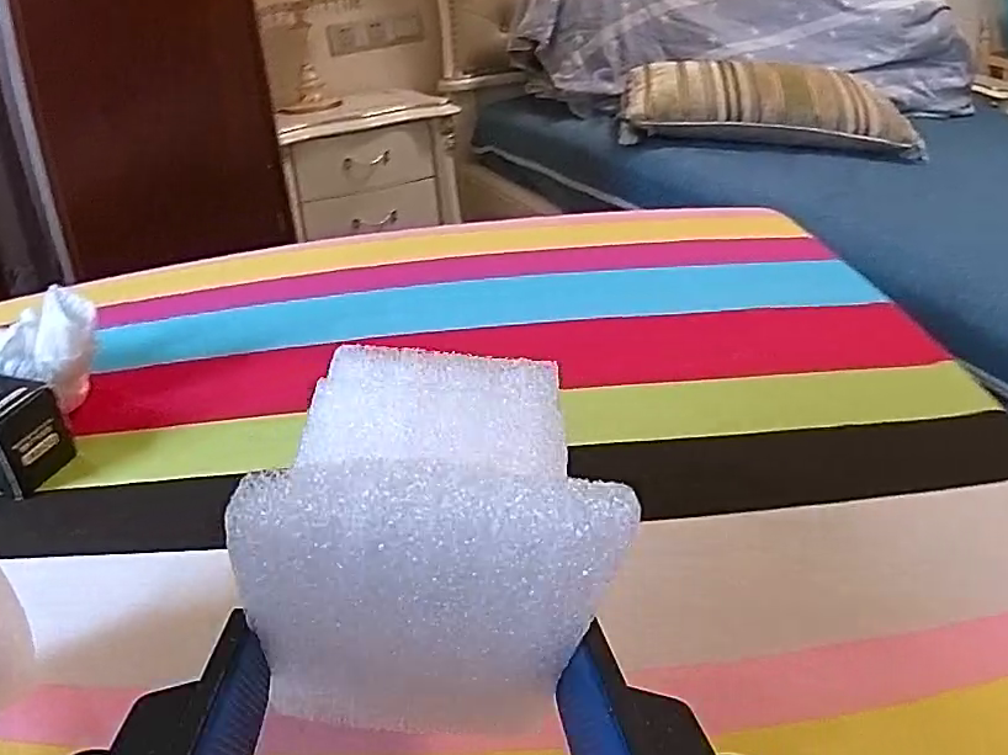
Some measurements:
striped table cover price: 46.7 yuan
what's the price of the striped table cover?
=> the striped table cover is 46.7 yuan.
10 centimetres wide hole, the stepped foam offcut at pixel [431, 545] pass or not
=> Yes.
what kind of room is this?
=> a bedroom
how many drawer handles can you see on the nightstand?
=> there are two drawer handles in view.
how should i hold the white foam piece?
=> grip it gently so the soft foam doesn't get crushed or torn.
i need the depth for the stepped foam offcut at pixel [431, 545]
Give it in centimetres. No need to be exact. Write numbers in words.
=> Ten centimetres.
